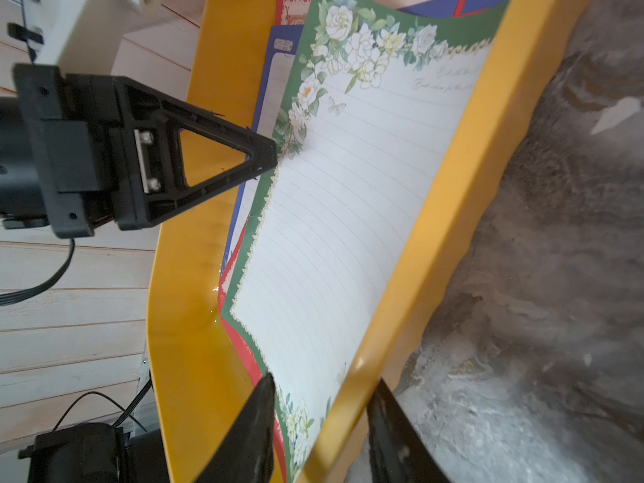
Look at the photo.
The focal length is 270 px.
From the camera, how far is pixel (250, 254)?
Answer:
roughly 9.5 in
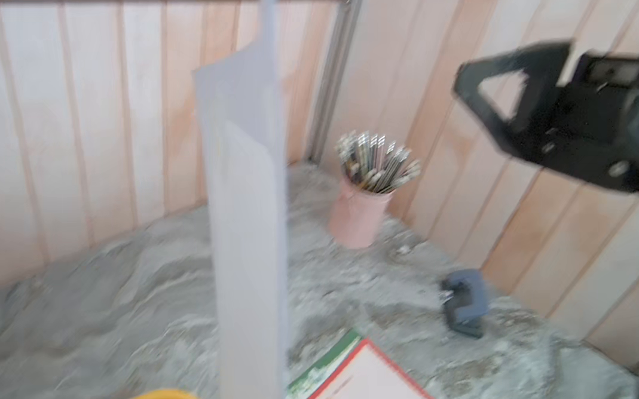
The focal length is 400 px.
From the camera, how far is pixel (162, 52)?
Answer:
roughly 21.9 in
